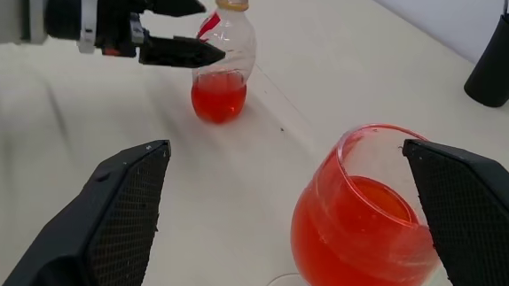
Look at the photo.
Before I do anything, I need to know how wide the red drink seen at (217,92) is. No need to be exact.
Close to 6 cm.
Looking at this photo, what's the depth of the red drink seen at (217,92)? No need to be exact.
About 36 cm from the camera.
